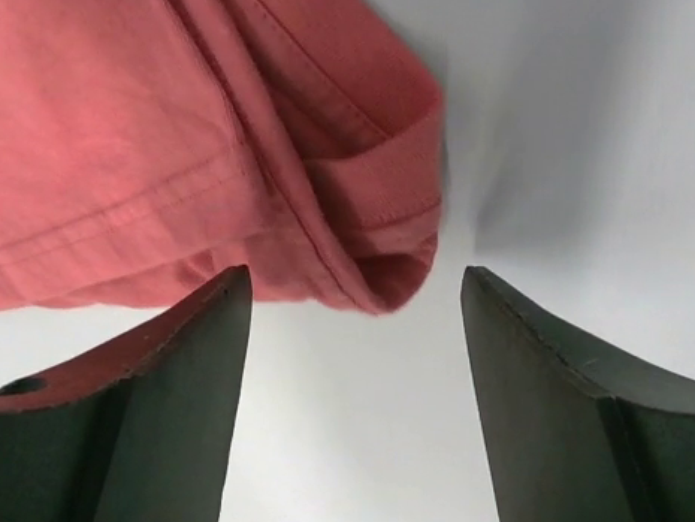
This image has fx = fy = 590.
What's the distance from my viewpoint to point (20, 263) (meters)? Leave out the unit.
0.201

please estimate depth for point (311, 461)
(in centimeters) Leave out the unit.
27.6

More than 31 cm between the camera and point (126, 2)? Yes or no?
No

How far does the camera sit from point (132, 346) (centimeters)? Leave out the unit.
9.3

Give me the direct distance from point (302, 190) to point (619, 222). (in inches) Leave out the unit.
3.4

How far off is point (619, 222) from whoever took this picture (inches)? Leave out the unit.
5.9

